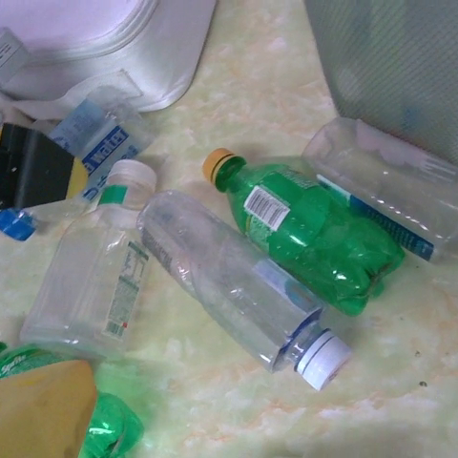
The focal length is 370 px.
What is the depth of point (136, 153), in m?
0.373
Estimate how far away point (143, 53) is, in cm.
33.4
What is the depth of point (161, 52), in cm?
34.8
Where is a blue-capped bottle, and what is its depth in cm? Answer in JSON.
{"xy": [412, 205], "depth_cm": 22.4}
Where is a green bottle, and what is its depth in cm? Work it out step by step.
Pixel: (317, 234)
Endpoints: (270, 257), (322, 186)
Size in pixels = sqrt((322 - 270)**2 + (257 - 186)**2) = 88 px
Actual size ~ 5.7 cm
Depth = focal length * actual size / size in pixels = 370 * 5.7 / 88 = 24.0 cm
